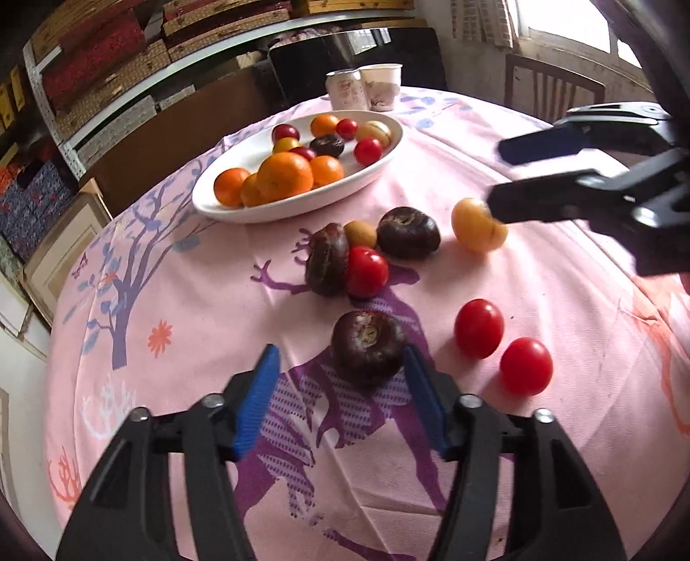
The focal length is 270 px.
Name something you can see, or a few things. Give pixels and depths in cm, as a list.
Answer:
- small tan fruit (359,234): 16.8 cm
- red tomato (365,272): 14.9 cm

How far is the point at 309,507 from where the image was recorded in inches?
3.83

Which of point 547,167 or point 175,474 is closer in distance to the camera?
point 175,474

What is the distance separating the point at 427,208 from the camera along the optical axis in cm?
20.9

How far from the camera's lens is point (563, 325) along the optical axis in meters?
0.122

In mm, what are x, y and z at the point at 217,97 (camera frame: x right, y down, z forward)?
(-492, -740, 775)

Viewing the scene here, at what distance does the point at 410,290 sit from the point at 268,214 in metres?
0.125

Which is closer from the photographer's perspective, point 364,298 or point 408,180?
point 364,298

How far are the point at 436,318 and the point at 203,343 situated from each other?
0.159m

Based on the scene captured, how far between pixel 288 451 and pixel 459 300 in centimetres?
13.2

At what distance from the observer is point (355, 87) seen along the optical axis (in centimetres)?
33.6

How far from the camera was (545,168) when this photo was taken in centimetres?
21.2

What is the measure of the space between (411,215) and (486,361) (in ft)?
0.359

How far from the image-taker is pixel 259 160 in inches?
13.03

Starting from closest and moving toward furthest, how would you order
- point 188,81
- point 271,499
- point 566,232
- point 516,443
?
point 516,443
point 271,499
point 566,232
point 188,81

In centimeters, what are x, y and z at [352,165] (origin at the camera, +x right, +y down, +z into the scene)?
(1.3, -12.8, 26.5)

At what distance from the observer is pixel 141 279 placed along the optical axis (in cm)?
24.0

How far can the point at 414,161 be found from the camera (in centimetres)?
26.1
